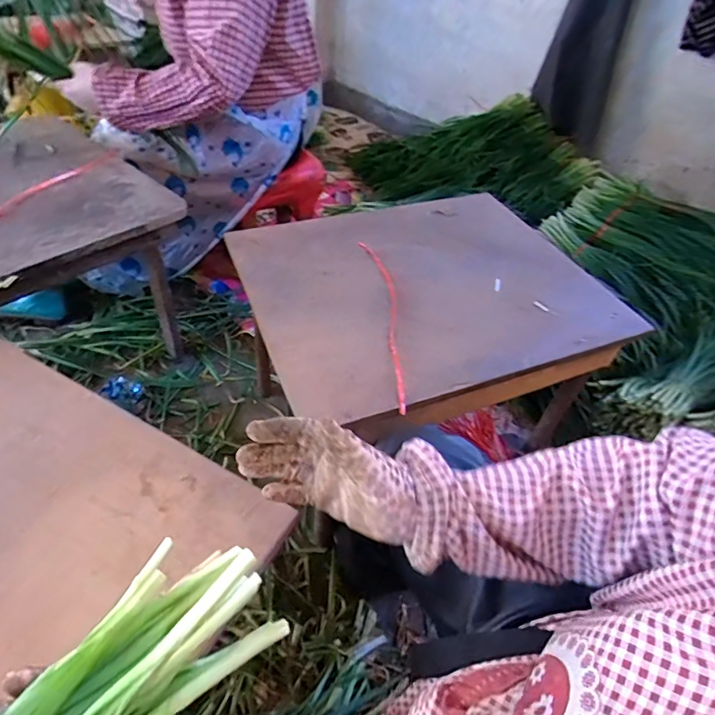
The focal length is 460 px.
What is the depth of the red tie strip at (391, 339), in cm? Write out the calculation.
Edge pixels: (363, 242), (404, 414)
Real size ≈ 27.7 cm
Size in the image = √((404 − 363)² + (414 − 242)²) = 177 px
Distance = focal length × real size ÷ size in the image = 460 × 27.7 ÷ 177 = 72.0 cm
